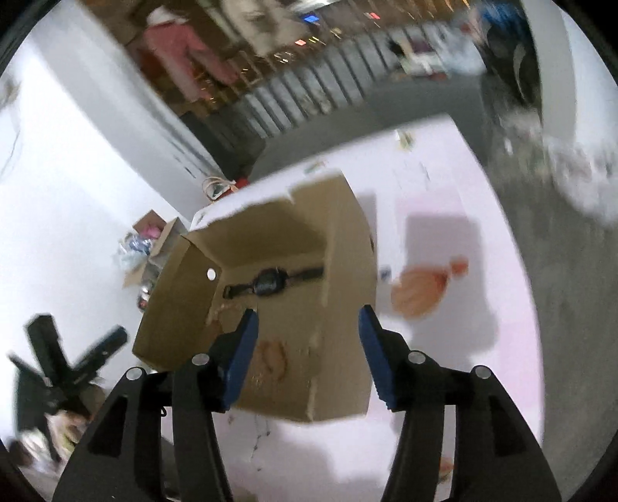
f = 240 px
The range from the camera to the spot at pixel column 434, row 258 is 9.2 in.
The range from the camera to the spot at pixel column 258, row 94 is 72.0 in.
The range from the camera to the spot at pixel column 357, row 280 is 8.3 in.
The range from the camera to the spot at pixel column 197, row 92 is 49.5 in.
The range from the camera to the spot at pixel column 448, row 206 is 10.1 in.
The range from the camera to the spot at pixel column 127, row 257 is 44.4 in.
